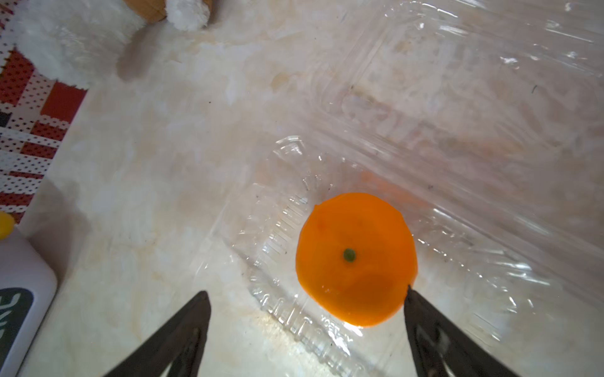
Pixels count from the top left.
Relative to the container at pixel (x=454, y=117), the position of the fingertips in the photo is lower.
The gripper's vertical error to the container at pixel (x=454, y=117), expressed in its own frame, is 0.059 metres up.
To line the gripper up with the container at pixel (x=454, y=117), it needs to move 0.116 metres to the right.
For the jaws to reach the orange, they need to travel 0.028 metres to the right, 0.003 metres up and 0.028 metres forward.
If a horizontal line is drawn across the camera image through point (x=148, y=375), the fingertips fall above it.
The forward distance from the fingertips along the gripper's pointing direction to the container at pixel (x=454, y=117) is 0.108 metres.
